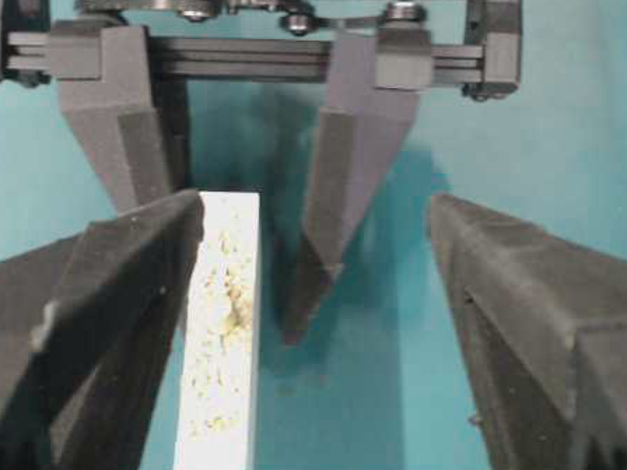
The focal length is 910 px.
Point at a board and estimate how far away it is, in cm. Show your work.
Pixel: (223, 328)
Edges: (184, 333), (254, 336)
Span in the image = √((254 - 184)² + (336 - 333)²) = 70 px
Physical span ≈ 1.7 cm
Distance = focal length · physical span / span in the image = 910 · 1.7 / 70 = 22.1 cm
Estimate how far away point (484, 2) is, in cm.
25.1
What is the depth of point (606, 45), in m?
0.34
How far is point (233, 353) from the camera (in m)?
0.21
